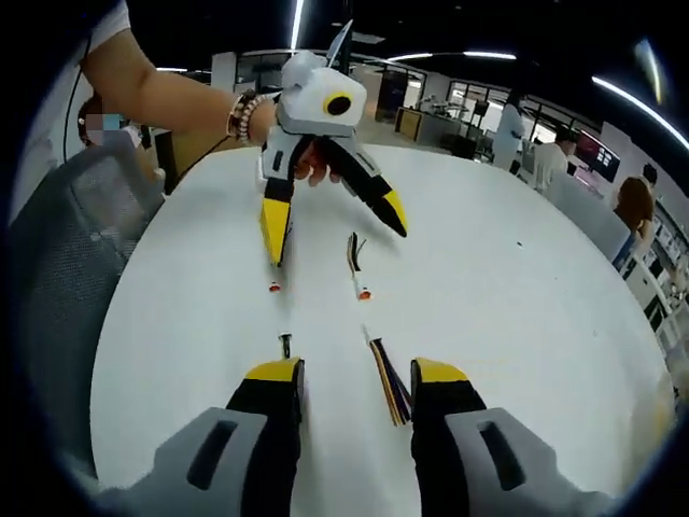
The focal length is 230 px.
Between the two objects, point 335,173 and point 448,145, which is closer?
point 335,173

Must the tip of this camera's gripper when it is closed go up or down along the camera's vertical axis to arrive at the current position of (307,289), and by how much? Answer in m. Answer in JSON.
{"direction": "up", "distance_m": 0.031}

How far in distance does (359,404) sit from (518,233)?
1.345ft

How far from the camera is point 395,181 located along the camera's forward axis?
1.359 ft

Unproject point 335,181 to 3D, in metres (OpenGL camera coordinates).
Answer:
(-0.020, 0.091, -0.248)

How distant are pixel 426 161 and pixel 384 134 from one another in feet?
14.069

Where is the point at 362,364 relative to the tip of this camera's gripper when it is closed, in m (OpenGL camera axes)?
(-0.005, -0.019, -0.024)

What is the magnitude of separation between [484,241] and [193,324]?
37.4 centimetres

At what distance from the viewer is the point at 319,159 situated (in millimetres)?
228

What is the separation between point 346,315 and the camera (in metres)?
0.183

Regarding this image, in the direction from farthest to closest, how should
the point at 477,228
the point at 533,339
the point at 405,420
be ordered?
1. the point at 477,228
2. the point at 533,339
3. the point at 405,420

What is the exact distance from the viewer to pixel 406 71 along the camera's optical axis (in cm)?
417.5

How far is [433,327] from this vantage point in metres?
0.182

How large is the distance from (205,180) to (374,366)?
0.427m

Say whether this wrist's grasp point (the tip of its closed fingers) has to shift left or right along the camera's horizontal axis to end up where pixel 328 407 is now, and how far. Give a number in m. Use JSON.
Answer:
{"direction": "left", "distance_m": 0.027}

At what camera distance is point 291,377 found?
90 mm

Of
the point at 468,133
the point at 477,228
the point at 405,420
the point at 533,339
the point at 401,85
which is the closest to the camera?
the point at 405,420

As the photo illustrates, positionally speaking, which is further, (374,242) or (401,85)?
(401,85)

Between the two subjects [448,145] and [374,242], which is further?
[448,145]

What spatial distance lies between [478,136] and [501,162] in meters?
2.449

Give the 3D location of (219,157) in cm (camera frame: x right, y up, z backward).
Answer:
(-33.1, 25.8, -44.9)

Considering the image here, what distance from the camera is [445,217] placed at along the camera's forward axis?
33.5 cm

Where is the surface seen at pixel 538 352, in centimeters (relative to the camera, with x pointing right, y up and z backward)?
(19.5, -9.5, -16.4)

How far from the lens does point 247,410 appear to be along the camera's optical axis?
0.203 feet

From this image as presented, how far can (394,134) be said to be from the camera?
431.9 centimetres

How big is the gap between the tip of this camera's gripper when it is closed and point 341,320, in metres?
0.056

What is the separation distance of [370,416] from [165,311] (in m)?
0.193
